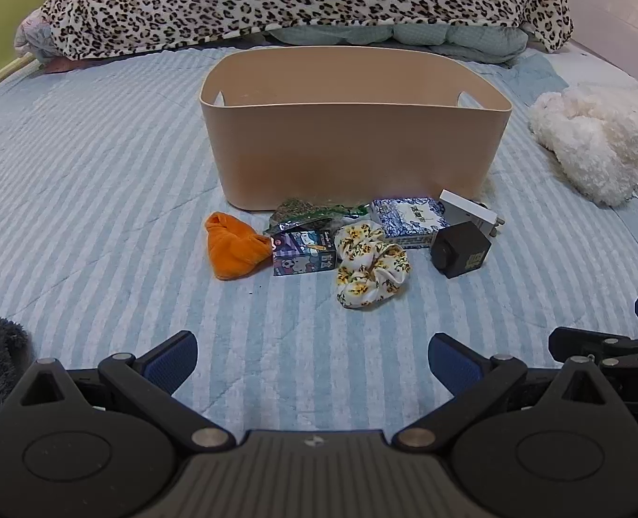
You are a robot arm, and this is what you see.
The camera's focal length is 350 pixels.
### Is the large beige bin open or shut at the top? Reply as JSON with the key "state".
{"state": "open"}

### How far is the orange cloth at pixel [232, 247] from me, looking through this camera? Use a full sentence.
Along the camera's viewing axis, the orange cloth at pixel [232, 247] is 274 mm out.

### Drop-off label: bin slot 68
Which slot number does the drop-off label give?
Slot 68

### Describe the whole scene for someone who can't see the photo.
A group of small items, including little boxes, a patterned scrunchie and a bright piece of fabric, sits in front of a container on a striped bed cover. Bedding with an animal print lies at the back, and something white and fluffy is on the right. Black gripper jaws reach in from the bottom of the view.

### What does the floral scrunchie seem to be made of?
Fabric

